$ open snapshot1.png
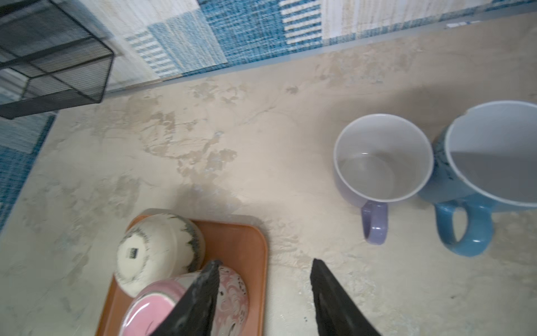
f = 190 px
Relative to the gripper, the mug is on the right.
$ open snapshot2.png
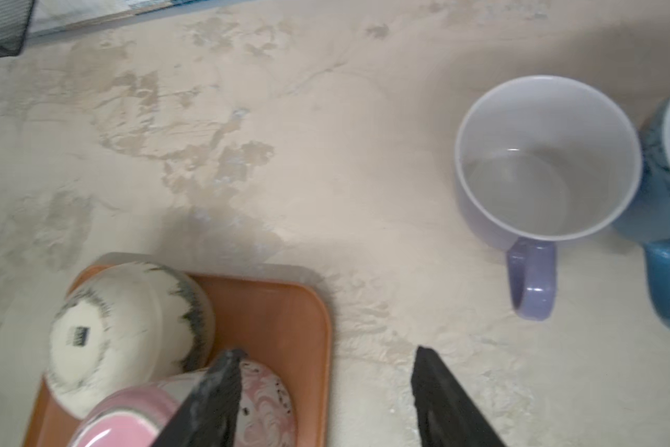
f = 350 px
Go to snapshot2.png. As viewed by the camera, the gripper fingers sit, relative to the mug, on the left.
